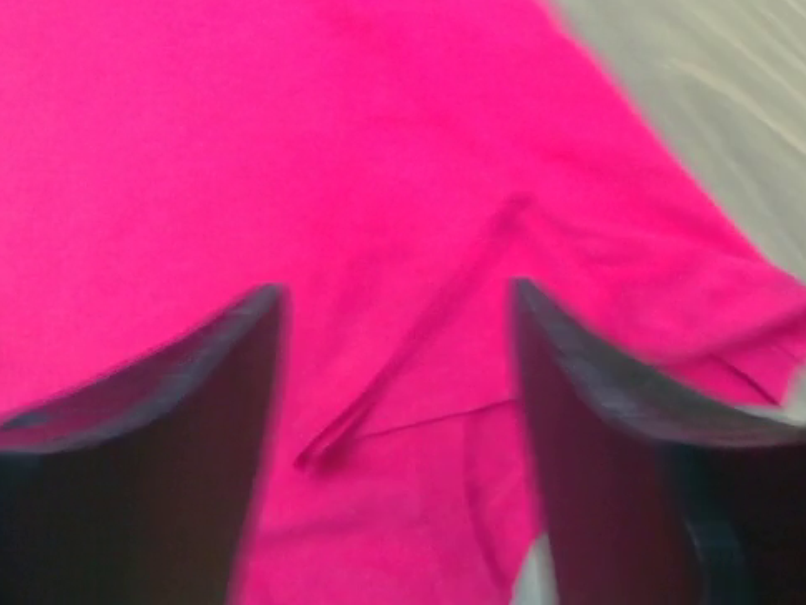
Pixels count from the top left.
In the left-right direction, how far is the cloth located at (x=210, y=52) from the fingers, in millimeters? Something like 110 mm left.
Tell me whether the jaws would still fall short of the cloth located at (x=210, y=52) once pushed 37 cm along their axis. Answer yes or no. No
